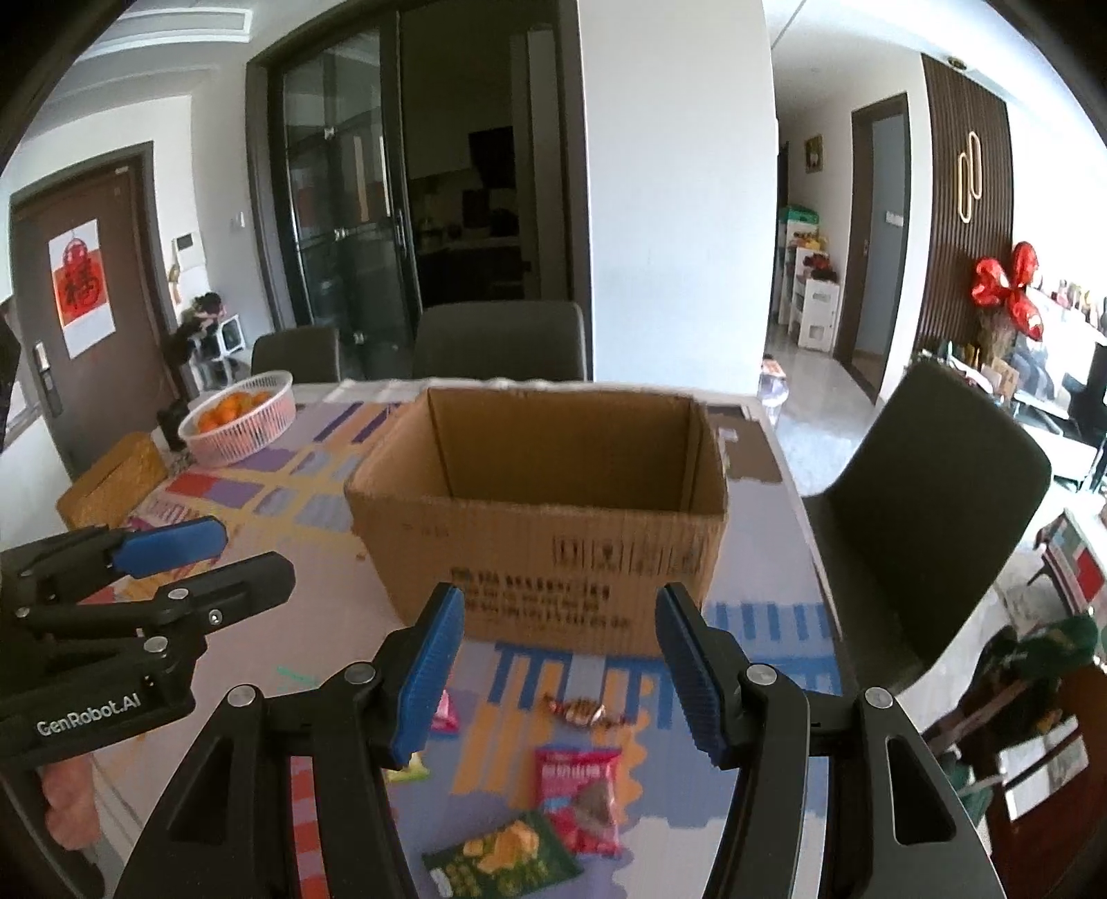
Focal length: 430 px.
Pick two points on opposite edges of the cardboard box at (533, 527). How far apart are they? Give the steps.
Physical size ~ 19.5 cm
Edge pixels: (528, 644), (541, 390)
Apparent size = sqrt((541 - 528)**2 + (644 - 390)**2) = 254 px
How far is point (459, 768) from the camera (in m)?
0.23
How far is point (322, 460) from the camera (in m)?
0.55
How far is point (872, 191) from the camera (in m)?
1.88
